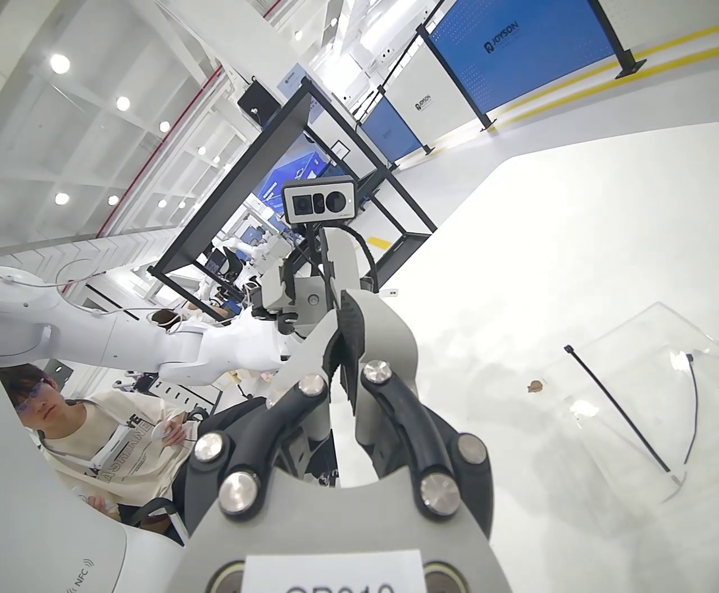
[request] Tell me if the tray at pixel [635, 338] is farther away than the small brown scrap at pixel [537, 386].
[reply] nope
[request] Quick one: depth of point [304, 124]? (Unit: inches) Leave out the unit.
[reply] 40.7
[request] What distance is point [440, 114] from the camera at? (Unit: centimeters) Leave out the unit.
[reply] 226.8
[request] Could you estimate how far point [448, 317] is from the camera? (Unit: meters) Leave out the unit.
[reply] 0.375
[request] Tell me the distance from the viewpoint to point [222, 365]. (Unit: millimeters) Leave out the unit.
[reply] 392
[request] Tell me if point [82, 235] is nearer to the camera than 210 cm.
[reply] nope
